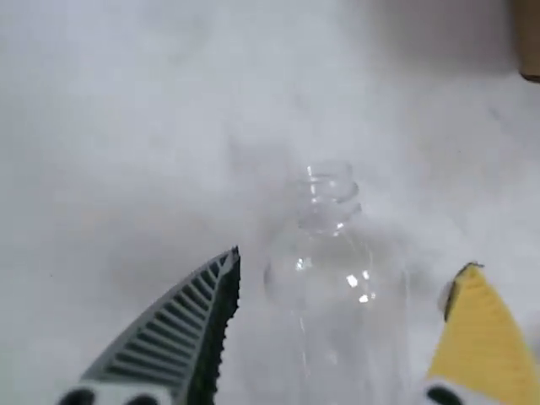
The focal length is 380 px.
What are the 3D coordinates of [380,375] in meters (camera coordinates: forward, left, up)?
(0.153, -0.044, -0.068)

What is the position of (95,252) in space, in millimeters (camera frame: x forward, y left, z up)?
(139, 64, -18)

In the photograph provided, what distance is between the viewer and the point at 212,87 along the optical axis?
11.7cm

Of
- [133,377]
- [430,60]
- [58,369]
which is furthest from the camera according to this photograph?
[58,369]

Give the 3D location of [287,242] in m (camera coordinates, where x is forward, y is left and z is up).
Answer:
(0.134, -0.006, -0.013)

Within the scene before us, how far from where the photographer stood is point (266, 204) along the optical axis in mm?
130

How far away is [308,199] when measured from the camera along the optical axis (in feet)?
0.421

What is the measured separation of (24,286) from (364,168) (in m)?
0.133

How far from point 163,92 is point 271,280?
74mm

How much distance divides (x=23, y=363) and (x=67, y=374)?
0.019 m

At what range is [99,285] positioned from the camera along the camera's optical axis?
0.144 meters

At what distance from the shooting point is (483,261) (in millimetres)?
133

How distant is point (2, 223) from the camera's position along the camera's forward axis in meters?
0.137

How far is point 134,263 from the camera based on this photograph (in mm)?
140

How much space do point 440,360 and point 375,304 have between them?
0.192 ft

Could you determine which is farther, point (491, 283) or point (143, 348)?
point (491, 283)

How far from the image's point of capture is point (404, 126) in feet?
0.389

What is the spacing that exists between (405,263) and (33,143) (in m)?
0.133

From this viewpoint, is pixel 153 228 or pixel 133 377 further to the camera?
pixel 153 228

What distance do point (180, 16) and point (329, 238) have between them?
84mm

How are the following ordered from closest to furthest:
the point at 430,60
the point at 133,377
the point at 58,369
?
the point at 133,377
the point at 430,60
the point at 58,369

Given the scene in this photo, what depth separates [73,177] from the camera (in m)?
0.130

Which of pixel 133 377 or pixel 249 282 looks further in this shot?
pixel 249 282
